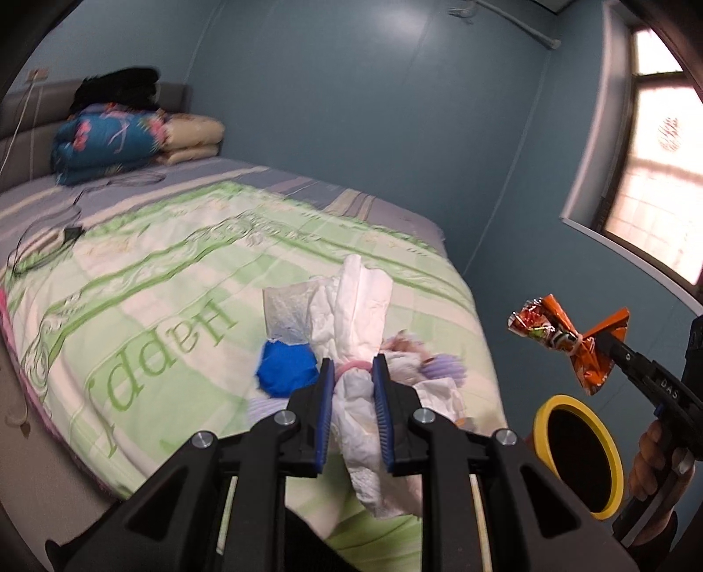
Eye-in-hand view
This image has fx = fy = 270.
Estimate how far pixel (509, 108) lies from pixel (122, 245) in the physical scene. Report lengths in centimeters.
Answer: Around 207 centimetres.
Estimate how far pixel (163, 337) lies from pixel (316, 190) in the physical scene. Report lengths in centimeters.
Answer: Around 131 centimetres.
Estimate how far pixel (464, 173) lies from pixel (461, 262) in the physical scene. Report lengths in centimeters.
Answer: Around 63 centimetres.
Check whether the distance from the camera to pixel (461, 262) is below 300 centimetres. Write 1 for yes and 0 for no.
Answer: 1
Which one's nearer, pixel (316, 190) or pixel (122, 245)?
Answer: That would be pixel (122, 245).
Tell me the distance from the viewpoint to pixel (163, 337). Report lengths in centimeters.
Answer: It's roughly 29 centimetres from the lens.
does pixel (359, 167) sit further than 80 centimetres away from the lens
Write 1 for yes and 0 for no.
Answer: 1
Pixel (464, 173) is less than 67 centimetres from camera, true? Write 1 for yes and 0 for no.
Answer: 0
